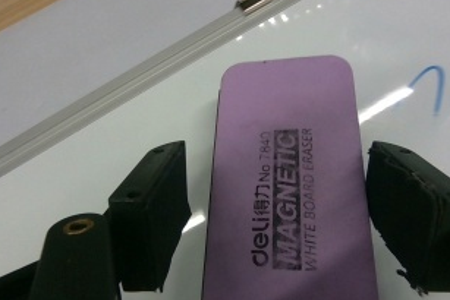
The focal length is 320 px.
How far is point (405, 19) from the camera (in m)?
0.154
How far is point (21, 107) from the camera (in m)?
0.190
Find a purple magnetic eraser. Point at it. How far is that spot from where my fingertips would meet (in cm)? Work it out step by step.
Where the fingertips would meet: at (276, 172), depth ≈ 11.2 cm
Purple magnetic eraser: at (289, 262), depth ≈ 8.3 cm
Ahead = object depth - fingertip depth = 8.3 - 11.2 = -2.9 cm
Right of the fingertips ≈ 0.1 cm
Down from the fingertips ≈ 2.2 cm
Distance = √(ahead² + right² + down²) = √((-2.9)² + 0.1² + 2.2²) = 3.6 cm
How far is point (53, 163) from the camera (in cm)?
15.6
